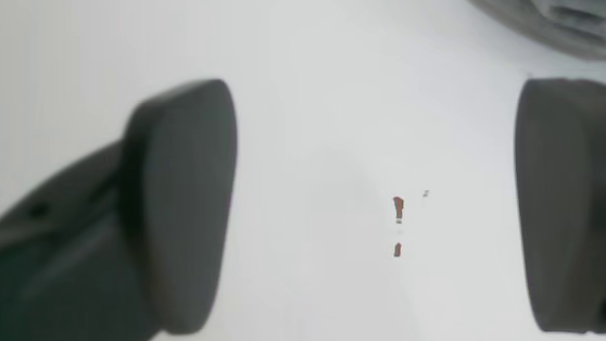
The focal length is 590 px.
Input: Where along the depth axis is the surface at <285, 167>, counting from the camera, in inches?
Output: 9.6 inches
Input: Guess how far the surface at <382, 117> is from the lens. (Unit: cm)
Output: 24.2 centimeters
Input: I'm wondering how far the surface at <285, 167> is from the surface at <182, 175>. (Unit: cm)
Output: 14.9 centimeters
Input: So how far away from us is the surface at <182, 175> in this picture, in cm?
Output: 9.5 centimeters
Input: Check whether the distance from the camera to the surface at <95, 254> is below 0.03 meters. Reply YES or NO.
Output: NO
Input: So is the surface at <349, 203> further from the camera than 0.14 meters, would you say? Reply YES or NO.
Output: YES
